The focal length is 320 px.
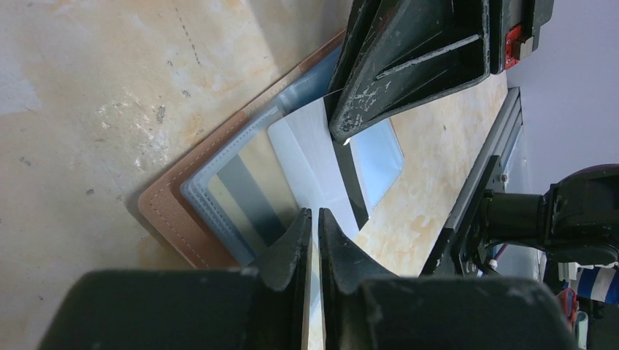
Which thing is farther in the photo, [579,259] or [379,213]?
[579,259]

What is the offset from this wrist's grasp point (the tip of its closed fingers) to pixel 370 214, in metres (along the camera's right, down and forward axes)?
(0.035, 0.005, 0.052)

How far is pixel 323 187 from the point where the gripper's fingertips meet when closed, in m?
0.021

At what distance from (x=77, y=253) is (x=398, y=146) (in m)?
0.199

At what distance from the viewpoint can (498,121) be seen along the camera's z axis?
0.492 metres

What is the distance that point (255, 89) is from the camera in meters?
0.145

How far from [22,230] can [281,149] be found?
0.301ft

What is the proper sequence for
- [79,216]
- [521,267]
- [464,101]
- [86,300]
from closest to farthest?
1. [86,300]
2. [79,216]
3. [464,101]
4. [521,267]

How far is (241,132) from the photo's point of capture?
0.133 metres

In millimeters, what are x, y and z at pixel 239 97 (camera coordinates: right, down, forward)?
(-33, -34, 138)

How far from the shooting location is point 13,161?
0.085 m

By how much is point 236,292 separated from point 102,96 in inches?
3.87

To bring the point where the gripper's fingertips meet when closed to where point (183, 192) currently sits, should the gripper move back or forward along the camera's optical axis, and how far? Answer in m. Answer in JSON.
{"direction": "back", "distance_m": 0.033}

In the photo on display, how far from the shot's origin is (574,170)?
0.604 meters

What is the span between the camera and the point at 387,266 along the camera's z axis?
239mm

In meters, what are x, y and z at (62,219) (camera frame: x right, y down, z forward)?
(-0.076, 0.013, 0.093)

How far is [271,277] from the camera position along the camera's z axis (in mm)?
72

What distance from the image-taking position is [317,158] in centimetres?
16.0

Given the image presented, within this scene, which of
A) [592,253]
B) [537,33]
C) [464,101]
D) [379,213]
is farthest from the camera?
[464,101]

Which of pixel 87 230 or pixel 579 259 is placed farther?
pixel 579 259

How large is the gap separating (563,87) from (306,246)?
2.090 ft

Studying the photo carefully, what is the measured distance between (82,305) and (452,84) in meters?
0.164

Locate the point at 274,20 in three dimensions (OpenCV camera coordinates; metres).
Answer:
(-0.020, -0.075, 0.151)

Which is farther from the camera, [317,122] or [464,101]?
[464,101]

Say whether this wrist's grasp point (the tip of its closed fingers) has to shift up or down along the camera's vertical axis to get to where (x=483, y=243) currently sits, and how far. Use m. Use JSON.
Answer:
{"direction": "down", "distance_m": 0.061}

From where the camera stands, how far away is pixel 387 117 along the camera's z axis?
0.537 feet

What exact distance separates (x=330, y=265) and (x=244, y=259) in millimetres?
63
